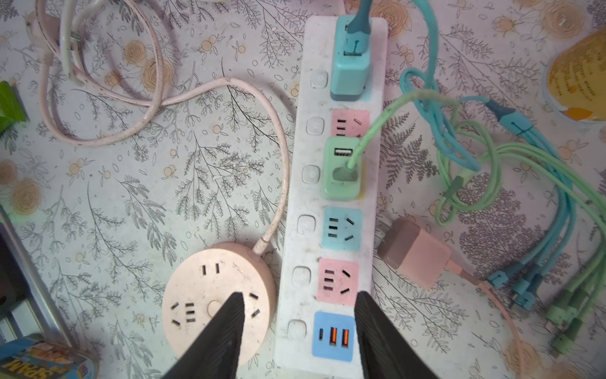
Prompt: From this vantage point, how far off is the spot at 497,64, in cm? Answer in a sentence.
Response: The depth of the spot at 497,64 is 21.6 cm.

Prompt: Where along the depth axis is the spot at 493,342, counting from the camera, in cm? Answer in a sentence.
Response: The z-distance from the camera to the spot at 493,342 is 19.6 cm.

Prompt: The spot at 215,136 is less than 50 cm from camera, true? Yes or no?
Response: yes

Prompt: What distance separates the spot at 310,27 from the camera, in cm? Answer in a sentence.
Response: From the viewpoint of this photo, the spot at 310,27 is 20.3 cm away.

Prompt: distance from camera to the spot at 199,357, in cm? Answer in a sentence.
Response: The depth of the spot at 199,357 is 6.1 cm.

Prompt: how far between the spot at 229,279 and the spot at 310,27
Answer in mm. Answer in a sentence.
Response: The vector from the spot at 229,279 to the spot at 310,27 has a length of 232 mm.

